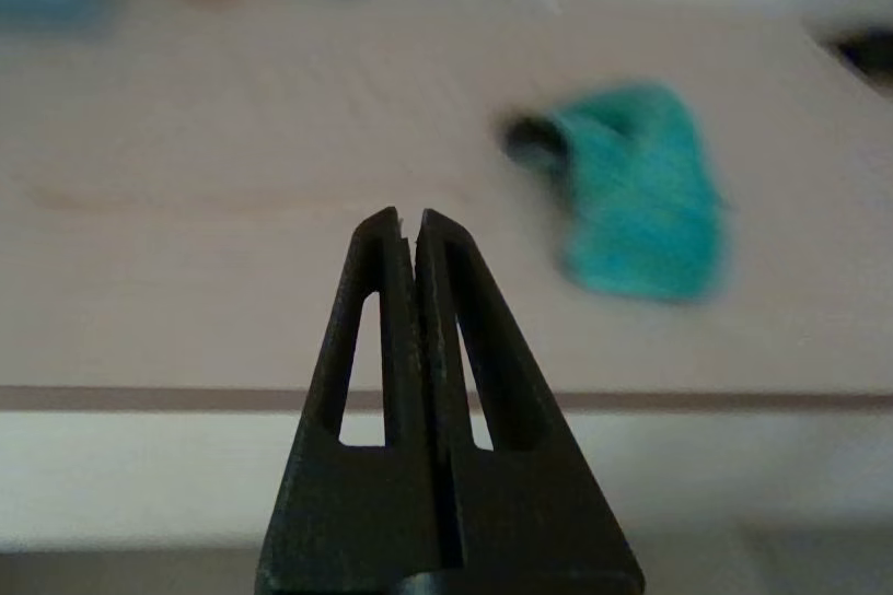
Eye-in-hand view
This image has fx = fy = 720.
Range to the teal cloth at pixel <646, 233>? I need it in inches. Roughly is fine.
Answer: 16 inches
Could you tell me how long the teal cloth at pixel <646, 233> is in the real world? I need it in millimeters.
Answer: 137 millimeters
